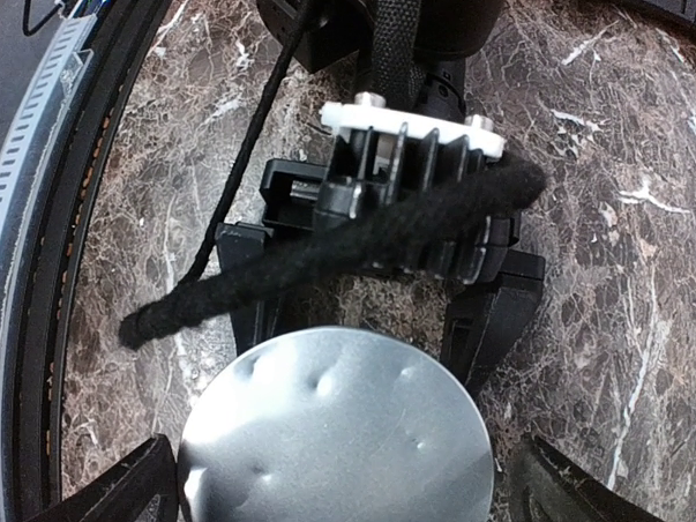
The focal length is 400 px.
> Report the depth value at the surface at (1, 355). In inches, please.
around 7.5 inches
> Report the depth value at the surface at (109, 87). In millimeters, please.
around 244 millimeters
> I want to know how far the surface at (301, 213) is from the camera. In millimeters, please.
around 154 millimeters
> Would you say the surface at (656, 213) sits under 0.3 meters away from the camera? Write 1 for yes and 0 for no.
1
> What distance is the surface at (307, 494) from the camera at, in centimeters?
around 8.8 centimeters
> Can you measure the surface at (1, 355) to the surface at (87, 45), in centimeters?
around 26.1 centimeters
